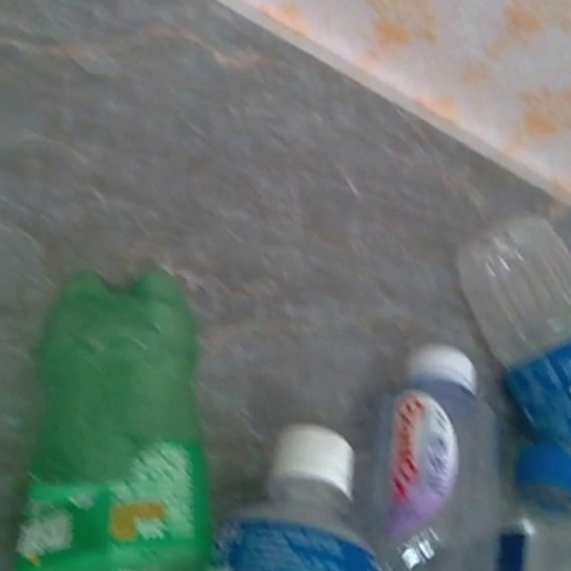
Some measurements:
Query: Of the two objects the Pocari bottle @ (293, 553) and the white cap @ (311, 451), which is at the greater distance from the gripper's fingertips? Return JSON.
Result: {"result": "white cap"}
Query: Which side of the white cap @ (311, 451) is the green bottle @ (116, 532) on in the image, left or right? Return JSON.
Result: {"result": "left"}
